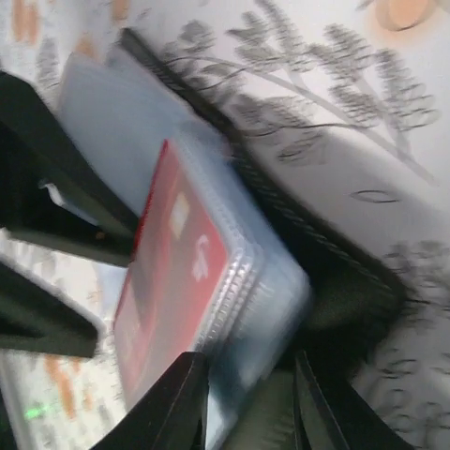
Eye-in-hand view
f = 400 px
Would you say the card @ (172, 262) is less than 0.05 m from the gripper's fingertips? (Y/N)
Y
